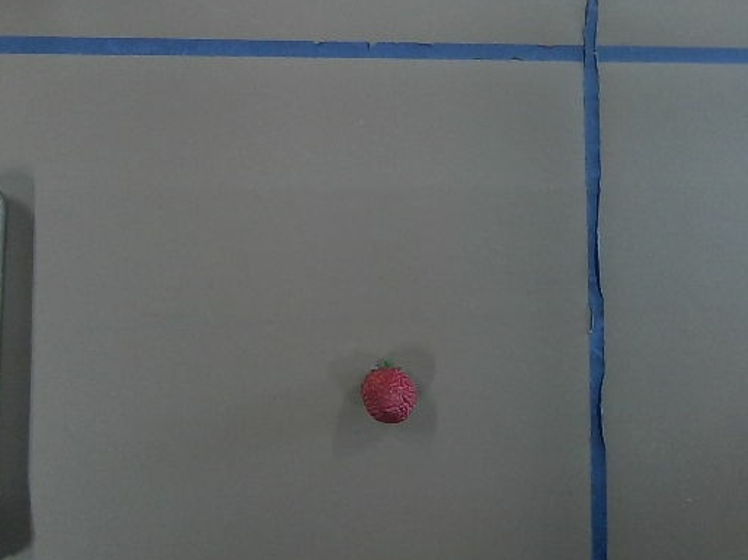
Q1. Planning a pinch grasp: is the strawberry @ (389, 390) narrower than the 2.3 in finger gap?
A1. yes

